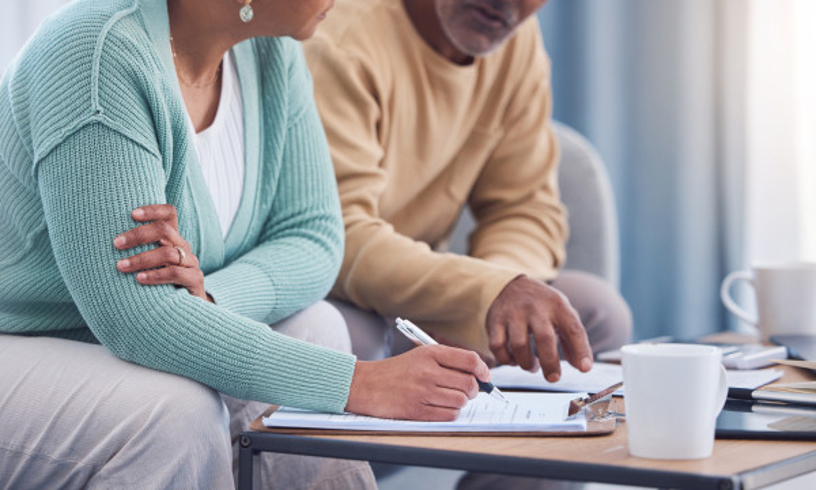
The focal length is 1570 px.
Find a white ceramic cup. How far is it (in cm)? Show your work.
Pixel: (672, 399)
Opposite edges: (671, 459), (673, 345)
Size in the image = √((673 - 671)² + (459 - 345)²) = 114 px
Real size ≈ 9.0 cm
Depth = focal length × real size / size in the image = 1570 × 9.0 / 114 = 123.9 cm
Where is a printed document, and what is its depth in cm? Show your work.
Pixel: (469, 417)
Opposite edges: (265, 422), (581, 414)
Size in the image = √((581 - 265)² + (422 - 414)²) = 316 px
Real size ≈ 27.6 cm
Depth = focal length × real size / size in the image = 1570 × 27.6 / 316 = 137.1 cm
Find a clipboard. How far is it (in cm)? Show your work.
Pixel: (554, 433)
Opposite edges: (249, 428), (614, 430)
Size in the image = √((614 - 249)² + (430 - 428)²) = 365 px
Real size ≈ 31.2 cm
Depth = focal length × real size / size in the image = 1570 × 31.2 / 365 = 134.2 cm
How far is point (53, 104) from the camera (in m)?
1.462
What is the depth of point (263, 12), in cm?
162.1
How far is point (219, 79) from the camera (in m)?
1.731
